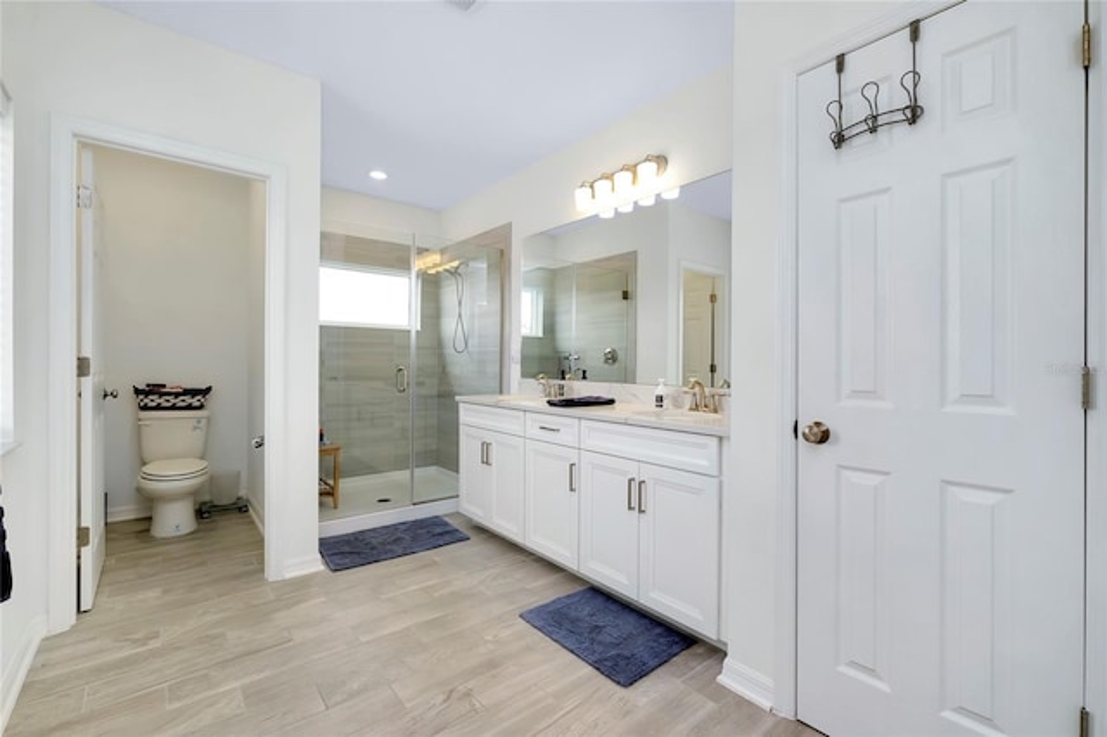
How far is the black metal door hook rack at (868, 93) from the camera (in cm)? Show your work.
Endpoints: (918, 20), (835, 148)
True size ≈ 44.4 cm
Size in the image = √((918 − 835)² + (148 − 20)²) = 153 px
Focal length ≈ 480 px
Distance = focal length × true size ÷ size in the image = 480 × 44.4 ÷ 153 = 139.3 cm
